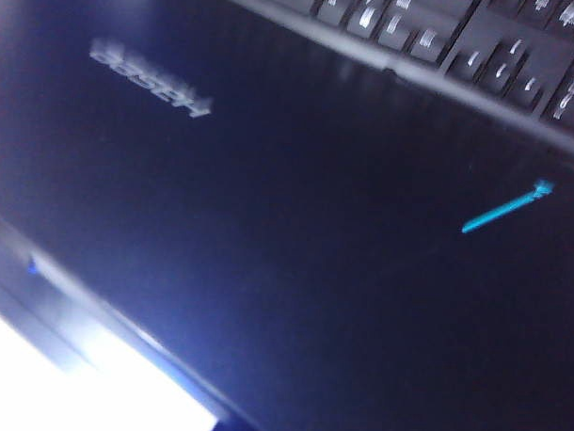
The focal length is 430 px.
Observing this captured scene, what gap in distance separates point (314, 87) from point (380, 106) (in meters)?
0.039

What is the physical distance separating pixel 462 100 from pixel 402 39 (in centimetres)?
5.7

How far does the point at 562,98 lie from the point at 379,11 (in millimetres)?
128

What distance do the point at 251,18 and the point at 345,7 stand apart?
0.215ft

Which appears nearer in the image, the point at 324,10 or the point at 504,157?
the point at 504,157

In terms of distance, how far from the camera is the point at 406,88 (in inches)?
10.67

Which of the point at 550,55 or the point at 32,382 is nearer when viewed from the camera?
the point at 32,382

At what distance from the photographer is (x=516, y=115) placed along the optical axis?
26.1cm

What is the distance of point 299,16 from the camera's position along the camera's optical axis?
0.995 feet

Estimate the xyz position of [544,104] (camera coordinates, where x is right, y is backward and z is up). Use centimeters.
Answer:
(15.7, -25.9, 6.7)

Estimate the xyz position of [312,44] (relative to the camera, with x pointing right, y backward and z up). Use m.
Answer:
(0.018, -0.296, 0.118)

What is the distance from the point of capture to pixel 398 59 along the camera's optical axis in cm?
28.3

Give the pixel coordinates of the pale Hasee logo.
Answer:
(151, 82)

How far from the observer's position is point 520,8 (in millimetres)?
273

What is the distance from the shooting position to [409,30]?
0.933 feet

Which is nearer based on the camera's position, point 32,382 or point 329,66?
point 32,382

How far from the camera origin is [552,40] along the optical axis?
0.266 m

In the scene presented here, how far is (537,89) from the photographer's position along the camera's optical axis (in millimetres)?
262
